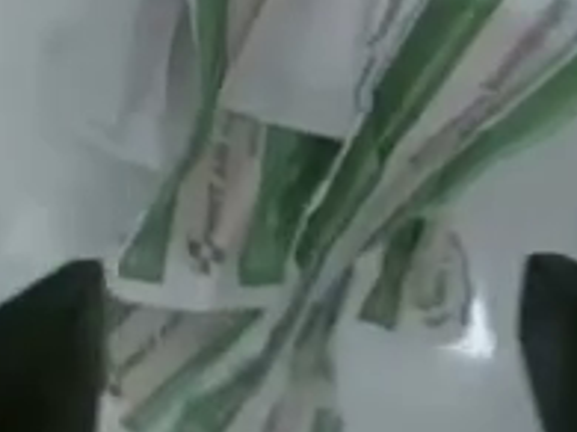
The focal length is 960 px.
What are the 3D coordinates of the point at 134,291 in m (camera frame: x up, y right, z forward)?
(-0.010, -0.020, 0.125)

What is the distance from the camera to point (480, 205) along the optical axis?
6.36 inches

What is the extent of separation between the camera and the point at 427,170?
0.400ft

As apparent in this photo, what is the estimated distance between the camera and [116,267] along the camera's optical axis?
0.13 meters

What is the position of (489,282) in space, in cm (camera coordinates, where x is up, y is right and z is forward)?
(-1.1, 3.3, 16.5)

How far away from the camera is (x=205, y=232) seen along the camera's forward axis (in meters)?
0.12

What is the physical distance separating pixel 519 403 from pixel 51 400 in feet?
0.35

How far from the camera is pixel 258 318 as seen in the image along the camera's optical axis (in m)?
0.13

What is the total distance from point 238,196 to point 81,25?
0.174 ft

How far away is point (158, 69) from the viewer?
0.493 feet

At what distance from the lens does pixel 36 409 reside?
79mm

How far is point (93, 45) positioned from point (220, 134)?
0.149ft

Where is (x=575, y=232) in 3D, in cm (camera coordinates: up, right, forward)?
(-0.2, 4.6, 16.0)

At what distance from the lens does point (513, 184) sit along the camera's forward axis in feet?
0.52

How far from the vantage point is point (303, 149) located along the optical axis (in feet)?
0.41

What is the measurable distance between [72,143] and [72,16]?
2.2 cm
